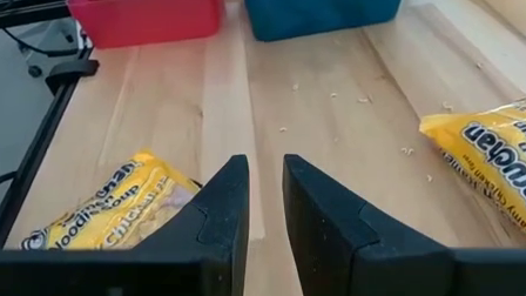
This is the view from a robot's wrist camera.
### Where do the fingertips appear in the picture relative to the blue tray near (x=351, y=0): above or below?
In the picture, the fingertips are below the blue tray near (x=351, y=0).

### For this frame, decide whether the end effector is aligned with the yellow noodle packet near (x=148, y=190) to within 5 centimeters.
No.

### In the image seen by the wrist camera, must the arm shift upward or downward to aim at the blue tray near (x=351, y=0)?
Go up.

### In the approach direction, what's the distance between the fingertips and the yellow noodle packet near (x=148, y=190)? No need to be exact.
Something like 12 centimeters.

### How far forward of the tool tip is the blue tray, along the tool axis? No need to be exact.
About 35 centimeters.

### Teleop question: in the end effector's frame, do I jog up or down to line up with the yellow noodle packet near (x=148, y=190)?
Go down.

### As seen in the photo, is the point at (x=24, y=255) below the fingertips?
Yes.

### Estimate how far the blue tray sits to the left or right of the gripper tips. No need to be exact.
12 centimeters right, roughly.

